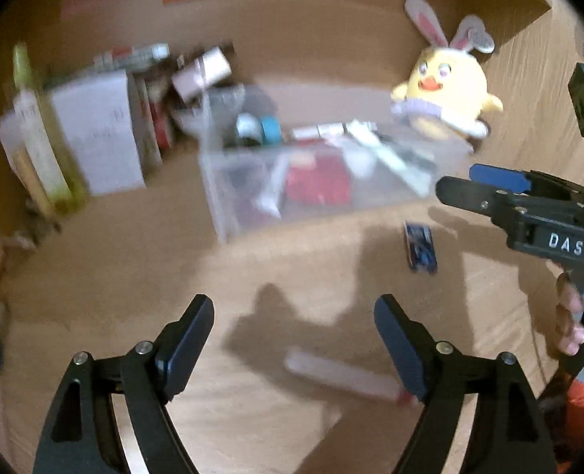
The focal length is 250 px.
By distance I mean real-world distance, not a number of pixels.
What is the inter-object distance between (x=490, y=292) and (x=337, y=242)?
15.7 centimetres

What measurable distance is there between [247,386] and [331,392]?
0.162 feet

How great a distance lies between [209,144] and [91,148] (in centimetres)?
17.9

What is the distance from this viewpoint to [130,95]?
0.172 metres

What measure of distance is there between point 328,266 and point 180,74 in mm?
280

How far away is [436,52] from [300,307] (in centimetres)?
42.6

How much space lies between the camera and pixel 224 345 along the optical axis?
0.461ft

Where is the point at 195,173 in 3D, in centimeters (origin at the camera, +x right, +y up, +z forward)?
(-10.8, 7.1, 25.5)

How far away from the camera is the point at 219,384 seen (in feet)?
0.405

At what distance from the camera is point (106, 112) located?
0.170 metres

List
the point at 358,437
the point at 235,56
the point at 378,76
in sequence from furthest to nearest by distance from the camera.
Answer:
the point at 378,76 > the point at 235,56 > the point at 358,437

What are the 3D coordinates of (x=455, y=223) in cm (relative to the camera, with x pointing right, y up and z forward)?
(17.7, 1.4, 22.5)

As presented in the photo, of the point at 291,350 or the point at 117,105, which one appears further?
the point at 117,105

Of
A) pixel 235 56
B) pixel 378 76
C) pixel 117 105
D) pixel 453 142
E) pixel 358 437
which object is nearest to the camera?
pixel 358 437

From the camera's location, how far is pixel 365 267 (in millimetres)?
185

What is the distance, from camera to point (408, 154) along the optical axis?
180mm

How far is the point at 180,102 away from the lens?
0.256m

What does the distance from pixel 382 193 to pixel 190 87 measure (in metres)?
0.257

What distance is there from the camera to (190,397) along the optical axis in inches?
4.52

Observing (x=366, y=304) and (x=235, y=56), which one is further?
(x=235, y=56)

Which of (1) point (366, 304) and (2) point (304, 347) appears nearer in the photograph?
(2) point (304, 347)

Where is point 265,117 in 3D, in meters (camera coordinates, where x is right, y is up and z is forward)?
(-0.032, 0.146, 0.275)

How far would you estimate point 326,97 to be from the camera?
0.902 ft
